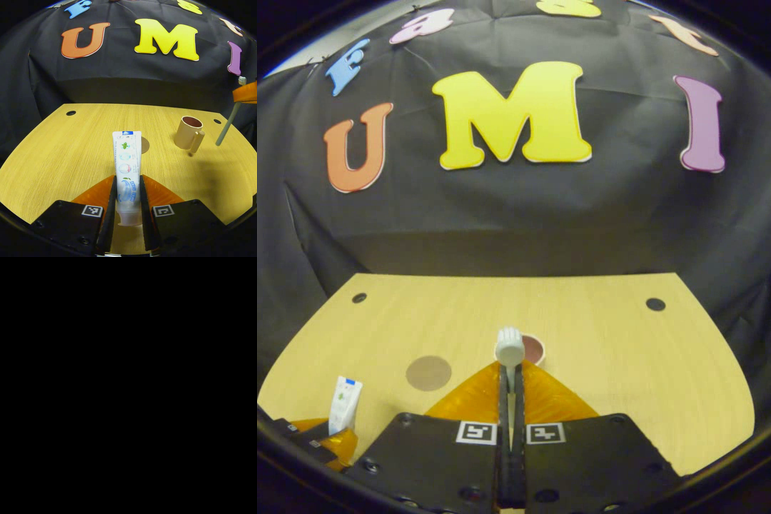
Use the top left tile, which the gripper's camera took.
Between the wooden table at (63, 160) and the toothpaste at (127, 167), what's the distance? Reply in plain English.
Somewhere around 9.0 inches.
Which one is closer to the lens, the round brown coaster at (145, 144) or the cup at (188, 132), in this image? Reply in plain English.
That would be the cup.
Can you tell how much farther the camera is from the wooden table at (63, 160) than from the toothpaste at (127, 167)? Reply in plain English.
Looks like 5.3 inches.
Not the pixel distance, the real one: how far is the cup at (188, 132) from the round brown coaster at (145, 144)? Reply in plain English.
About 5.3 inches, straight-line.
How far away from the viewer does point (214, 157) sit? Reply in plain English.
I'd estimate 11.1 inches.
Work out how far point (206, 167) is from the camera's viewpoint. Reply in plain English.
Approximately 10.0 inches.
